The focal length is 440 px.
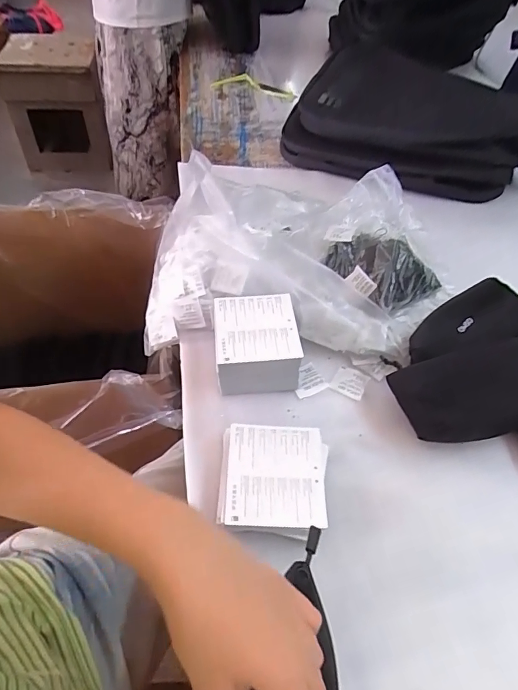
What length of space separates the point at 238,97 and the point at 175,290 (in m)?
0.702

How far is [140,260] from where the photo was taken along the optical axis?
3.554ft

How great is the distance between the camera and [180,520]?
0.263 meters

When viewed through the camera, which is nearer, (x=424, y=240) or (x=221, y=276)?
(x=221, y=276)

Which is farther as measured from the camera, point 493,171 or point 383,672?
point 493,171

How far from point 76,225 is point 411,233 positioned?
76.3 cm

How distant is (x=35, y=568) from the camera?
1.364ft

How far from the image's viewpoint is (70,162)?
7.404 feet

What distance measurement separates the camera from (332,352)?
0.545m

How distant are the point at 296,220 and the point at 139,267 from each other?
59.5 cm

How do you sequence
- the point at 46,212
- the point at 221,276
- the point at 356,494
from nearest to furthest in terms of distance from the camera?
the point at 356,494
the point at 221,276
the point at 46,212

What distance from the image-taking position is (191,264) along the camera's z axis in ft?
1.799

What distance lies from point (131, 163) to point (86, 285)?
0.518m

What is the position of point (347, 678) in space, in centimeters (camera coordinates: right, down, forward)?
(6.8, 25.8, 34.2)

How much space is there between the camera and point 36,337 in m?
1.182

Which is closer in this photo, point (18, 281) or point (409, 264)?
point (409, 264)

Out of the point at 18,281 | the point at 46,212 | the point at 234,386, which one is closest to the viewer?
the point at 234,386

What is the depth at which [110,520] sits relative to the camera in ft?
0.861

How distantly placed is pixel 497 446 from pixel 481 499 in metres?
0.063

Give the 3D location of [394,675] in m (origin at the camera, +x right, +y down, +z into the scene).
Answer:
(0.106, 0.260, 0.348)

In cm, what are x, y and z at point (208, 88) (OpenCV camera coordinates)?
(-12.9, -65.0, 112.2)

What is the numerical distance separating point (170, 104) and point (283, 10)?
43.2cm

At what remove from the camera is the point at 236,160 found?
2.871 ft
